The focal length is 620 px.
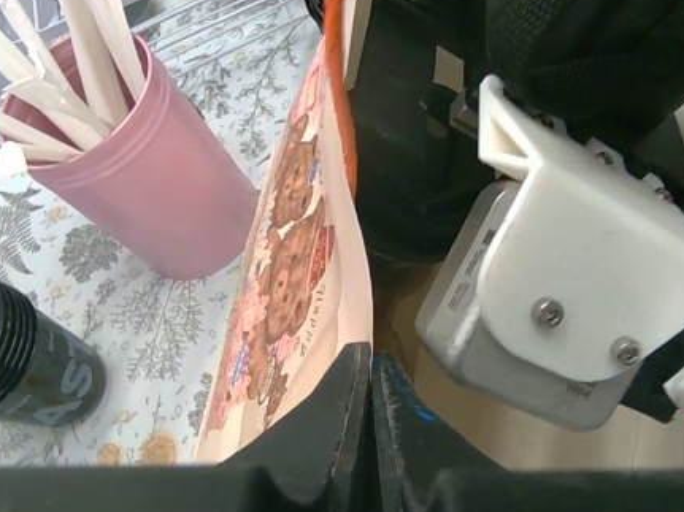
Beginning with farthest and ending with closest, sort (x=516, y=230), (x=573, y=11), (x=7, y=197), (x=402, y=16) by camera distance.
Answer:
(x=7, y=197), (x=402, y=16), (x=573, y=11), (x=516, y=230)

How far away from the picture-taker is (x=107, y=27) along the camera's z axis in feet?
1.260

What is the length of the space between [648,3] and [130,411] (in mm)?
422

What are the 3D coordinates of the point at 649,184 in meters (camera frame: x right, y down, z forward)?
(0.079, -0.018, 0.155)

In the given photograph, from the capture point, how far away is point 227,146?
21.34 inches

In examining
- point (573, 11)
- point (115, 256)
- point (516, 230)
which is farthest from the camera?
point (115, 256)

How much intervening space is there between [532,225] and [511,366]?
0.028 metres

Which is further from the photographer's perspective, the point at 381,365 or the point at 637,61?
the point at 637,61

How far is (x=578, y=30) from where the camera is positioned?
0.487 feet

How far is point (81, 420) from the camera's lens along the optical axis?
0.462 m

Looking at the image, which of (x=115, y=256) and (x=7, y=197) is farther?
(x=7, y=197)

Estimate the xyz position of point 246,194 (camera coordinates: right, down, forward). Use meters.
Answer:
(-0.071, -0.046, 0.478)

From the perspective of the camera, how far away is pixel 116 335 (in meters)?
0.487

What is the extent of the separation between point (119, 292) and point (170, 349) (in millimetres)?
74

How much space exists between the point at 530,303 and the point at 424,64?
0.096m

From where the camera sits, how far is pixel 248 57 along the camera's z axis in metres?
0.583

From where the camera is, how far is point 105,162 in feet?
1.200

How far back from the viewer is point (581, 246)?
11.2cm

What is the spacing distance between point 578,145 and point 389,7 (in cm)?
7.4

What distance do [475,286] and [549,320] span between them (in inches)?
0.60

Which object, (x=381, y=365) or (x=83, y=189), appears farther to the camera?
(x=83, y=189)

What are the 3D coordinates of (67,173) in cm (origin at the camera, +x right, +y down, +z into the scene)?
(-15.7, -4.7, 36.7)

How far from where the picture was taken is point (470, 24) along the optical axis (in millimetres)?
178
